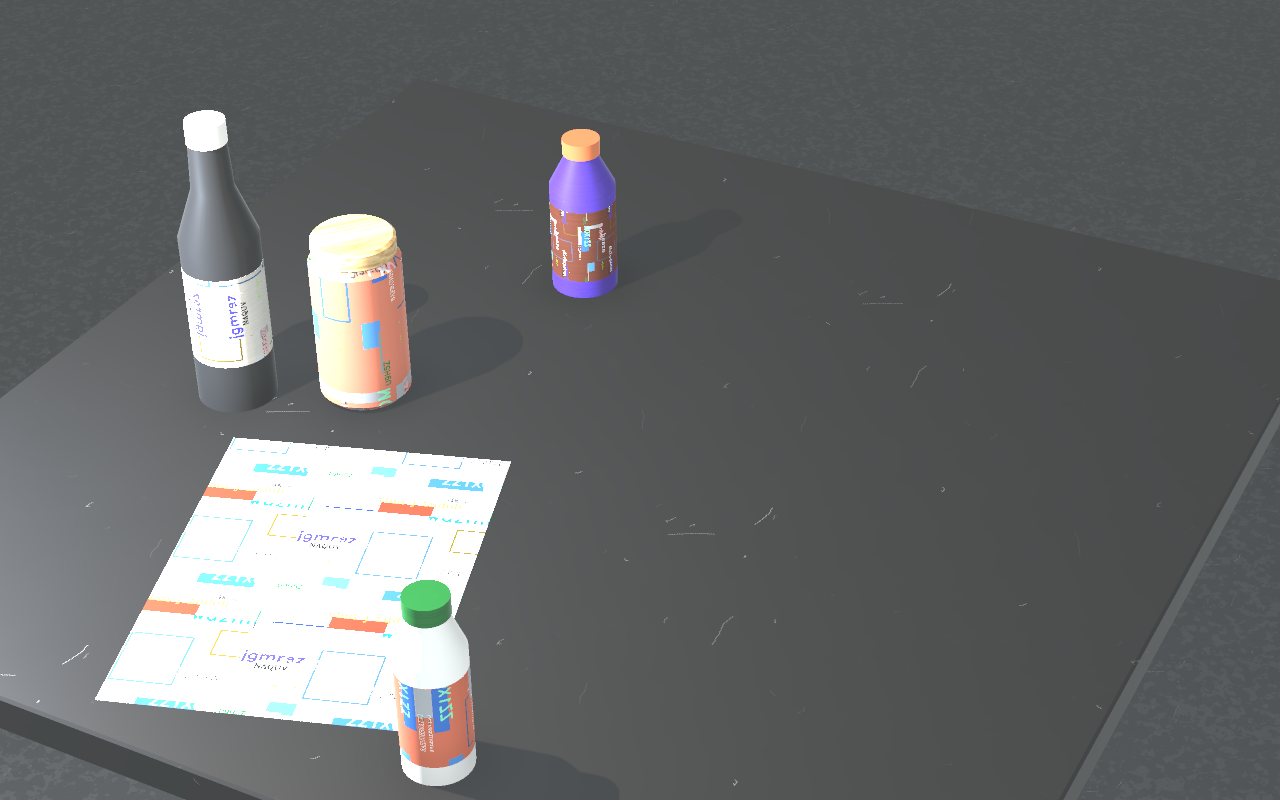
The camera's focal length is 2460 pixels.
- viewer distance to the surface at (260, 511): 1.75 m
- estimated depth of the jar located at (359, 312): 1.79 m
- camera range to the bottle located at (433, 688): 1.46 m
